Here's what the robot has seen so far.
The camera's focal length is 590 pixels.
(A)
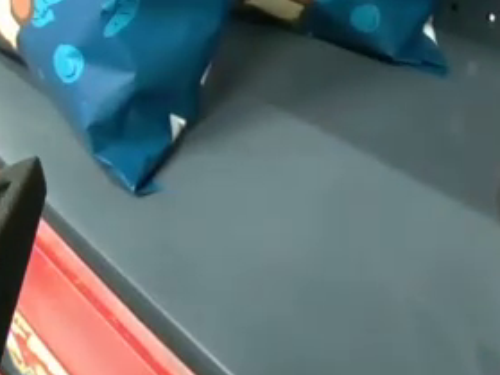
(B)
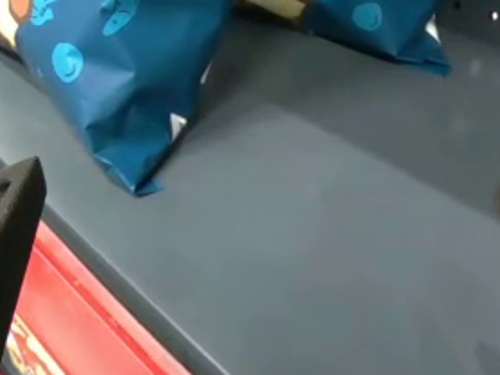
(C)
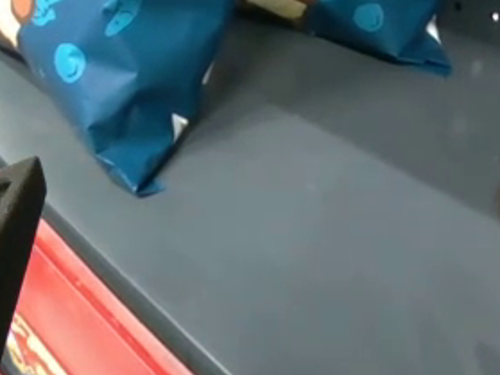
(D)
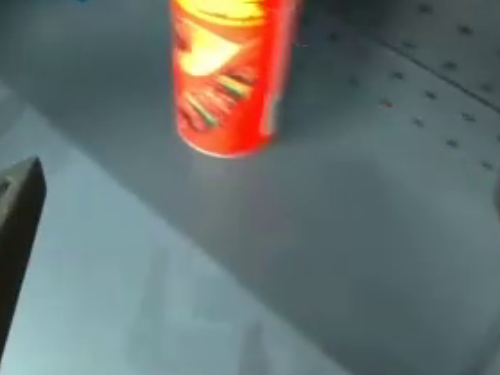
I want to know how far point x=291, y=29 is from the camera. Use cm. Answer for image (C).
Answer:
40.9
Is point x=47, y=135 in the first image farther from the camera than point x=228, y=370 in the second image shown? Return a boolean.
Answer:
true
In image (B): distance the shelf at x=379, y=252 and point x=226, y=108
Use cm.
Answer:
12.2
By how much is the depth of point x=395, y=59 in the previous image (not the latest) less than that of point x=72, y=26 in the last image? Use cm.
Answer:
8.2
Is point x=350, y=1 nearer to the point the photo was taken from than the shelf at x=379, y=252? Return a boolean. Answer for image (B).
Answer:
false
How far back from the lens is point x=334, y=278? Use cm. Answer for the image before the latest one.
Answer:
21.7
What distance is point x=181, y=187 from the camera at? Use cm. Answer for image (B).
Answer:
25.3
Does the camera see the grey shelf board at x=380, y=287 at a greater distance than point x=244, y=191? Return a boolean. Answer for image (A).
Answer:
false
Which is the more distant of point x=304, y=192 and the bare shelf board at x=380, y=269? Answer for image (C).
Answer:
point x=304, y=192
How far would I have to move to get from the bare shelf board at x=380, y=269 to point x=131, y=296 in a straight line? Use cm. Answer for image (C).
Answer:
9.3
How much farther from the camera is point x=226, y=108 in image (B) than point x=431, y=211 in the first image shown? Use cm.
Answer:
6.4
